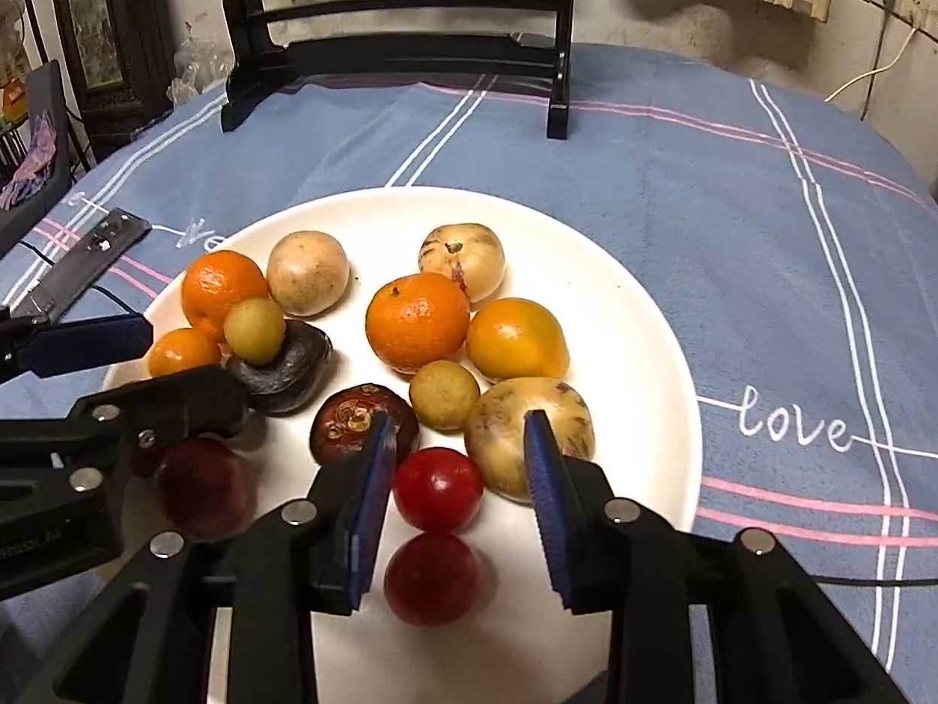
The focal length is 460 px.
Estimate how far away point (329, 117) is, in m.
0.384
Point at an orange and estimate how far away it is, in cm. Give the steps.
Location: (416, 321)
Edge pixels: (368, 340), (467, 300)
Size in the image = √((467 − 368)² + (340 − 300)²) = 107 px
Actual size ≈ 4.3 cm
Depth = focal length × actual size ÷ size in the image = 460 × 4.3 ÷ 107 = 18.5 cm
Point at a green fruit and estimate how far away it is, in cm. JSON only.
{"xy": [254, 328], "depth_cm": 16.8}
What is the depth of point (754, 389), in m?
0.183
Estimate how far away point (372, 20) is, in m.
0.999
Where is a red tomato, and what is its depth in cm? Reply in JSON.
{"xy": [433, 574], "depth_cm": 11.8}
